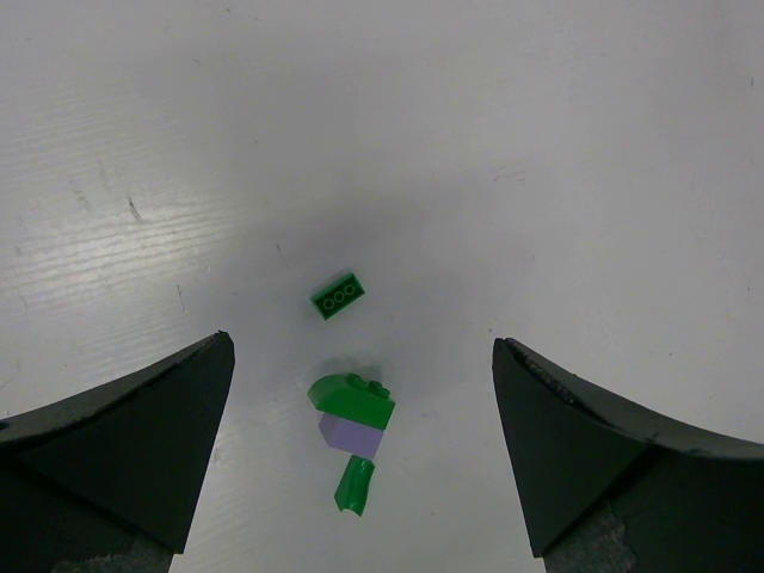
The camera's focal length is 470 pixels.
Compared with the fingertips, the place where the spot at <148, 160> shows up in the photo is higher.
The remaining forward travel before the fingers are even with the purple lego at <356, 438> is 3.1 cm.
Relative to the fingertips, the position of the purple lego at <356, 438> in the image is lower.
